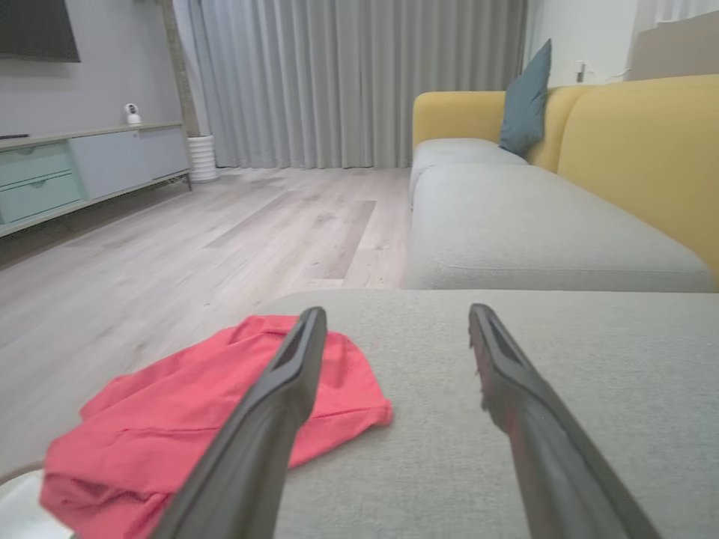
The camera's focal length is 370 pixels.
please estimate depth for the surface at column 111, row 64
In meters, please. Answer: 2.672 meters
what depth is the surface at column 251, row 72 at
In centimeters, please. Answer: 367.9 centimeters
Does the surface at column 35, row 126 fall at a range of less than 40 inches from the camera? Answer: No
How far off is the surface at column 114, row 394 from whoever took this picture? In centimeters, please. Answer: 31.1 centimeters
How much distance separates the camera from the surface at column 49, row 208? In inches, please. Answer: 74.3 inches
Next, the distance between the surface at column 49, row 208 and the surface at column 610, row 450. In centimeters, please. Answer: 240.1 centimeters
